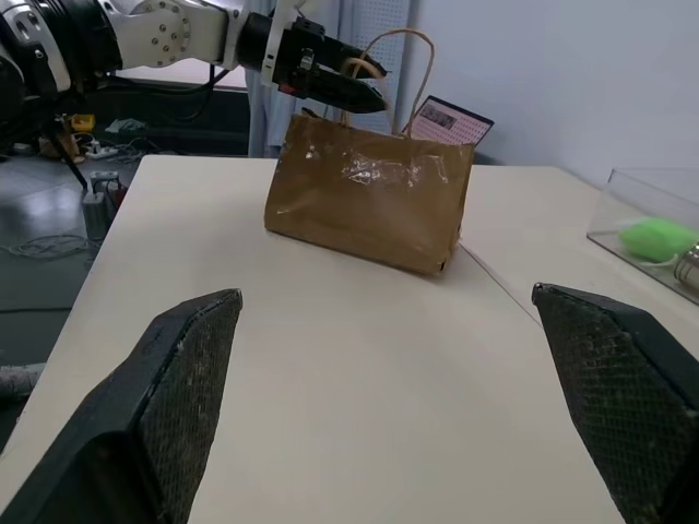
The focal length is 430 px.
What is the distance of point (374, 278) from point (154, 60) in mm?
275

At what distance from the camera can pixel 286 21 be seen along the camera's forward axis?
0.353m

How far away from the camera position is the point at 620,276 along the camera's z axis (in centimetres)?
47.6

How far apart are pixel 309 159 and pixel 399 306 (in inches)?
7.09

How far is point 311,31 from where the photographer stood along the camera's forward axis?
371mm

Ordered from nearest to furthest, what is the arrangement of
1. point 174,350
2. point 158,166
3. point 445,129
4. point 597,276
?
point 174,350 → point 597,276 → point 158,166 → point 445,129

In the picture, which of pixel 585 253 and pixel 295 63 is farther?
pixel 585 253

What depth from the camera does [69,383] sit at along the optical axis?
268 millimetres

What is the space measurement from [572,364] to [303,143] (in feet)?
1.306

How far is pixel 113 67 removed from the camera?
35.7 centimetres

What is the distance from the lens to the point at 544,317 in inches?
3.89

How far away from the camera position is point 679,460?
0.060 metres

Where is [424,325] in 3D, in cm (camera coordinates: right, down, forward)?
(6.6, 5.2, 35.7)

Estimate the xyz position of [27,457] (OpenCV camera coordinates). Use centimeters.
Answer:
(-16.7, 10.3, 22.5)

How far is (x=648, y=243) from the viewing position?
504 millimetres

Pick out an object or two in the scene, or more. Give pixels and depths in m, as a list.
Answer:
- bag (372, 202): 0.426 m

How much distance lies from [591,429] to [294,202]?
394 millimetres

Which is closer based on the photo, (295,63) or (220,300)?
(220,300)
